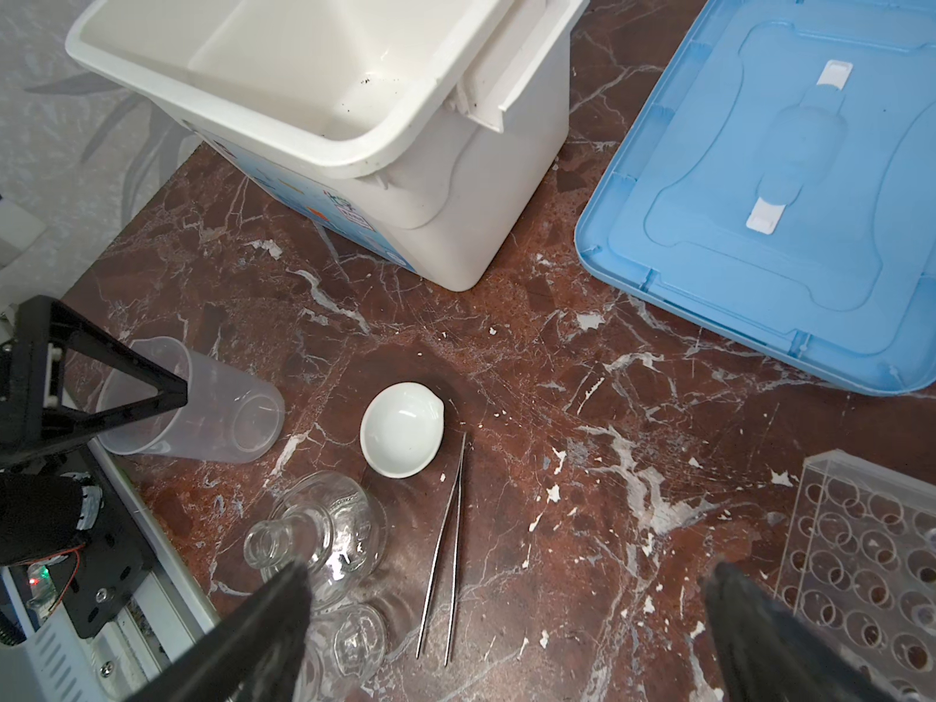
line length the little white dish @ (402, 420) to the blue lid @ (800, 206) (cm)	33
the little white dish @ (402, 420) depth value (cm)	30
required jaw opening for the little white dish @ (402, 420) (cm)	6
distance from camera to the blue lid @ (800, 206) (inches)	12
